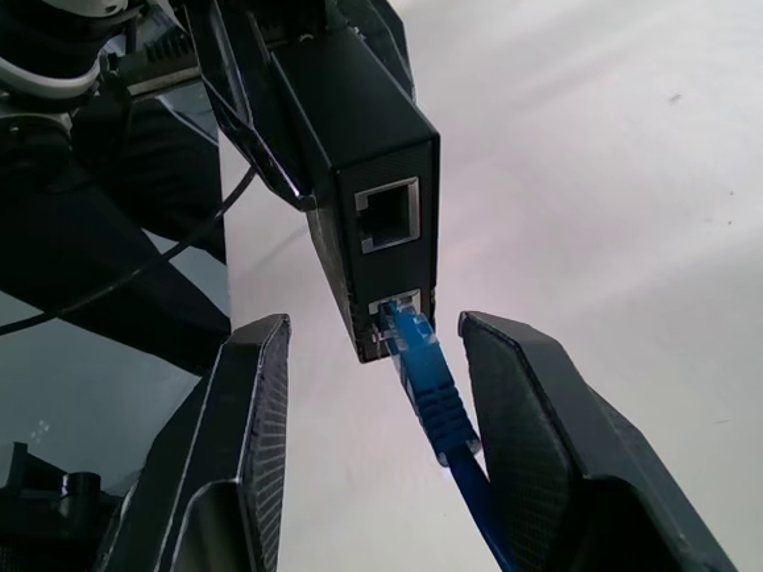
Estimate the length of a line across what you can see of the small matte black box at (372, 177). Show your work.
Actual size ≈ 5.0 cm
Endpoints: (339, 32), (400, 298)
Size in the image = sqrt((400 - 339)^2 + (298 - 32)^2) = 273 px
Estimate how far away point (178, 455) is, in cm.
6.2
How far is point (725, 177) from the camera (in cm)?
19.8
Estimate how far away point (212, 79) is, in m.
0.10
